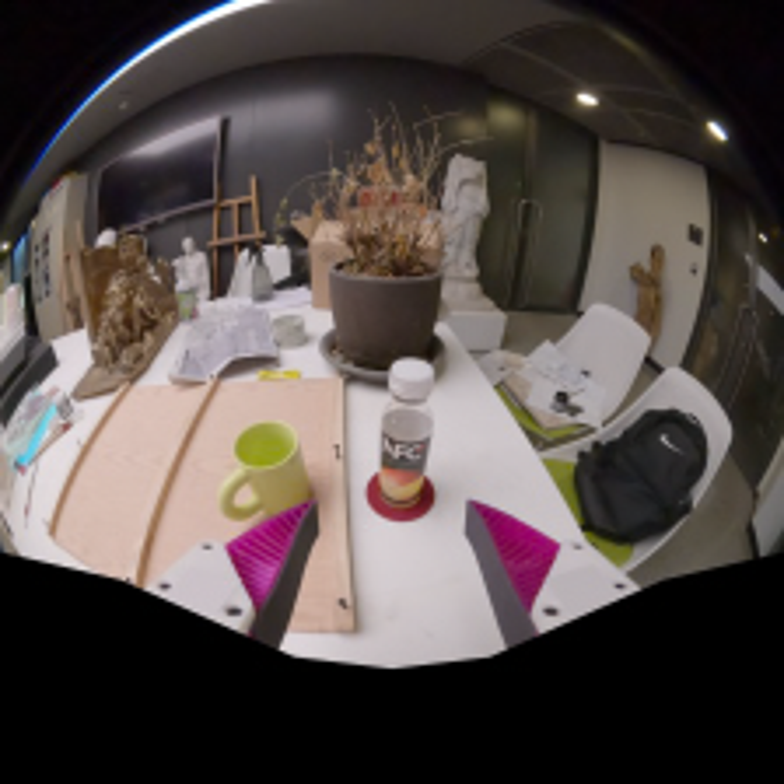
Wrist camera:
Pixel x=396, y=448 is 11cm above the table.
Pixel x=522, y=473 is 0cm above the table.
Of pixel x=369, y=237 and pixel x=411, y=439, pixel x=369, y=237 is higher.
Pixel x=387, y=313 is 14cm above the table.
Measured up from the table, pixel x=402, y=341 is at 8cm.
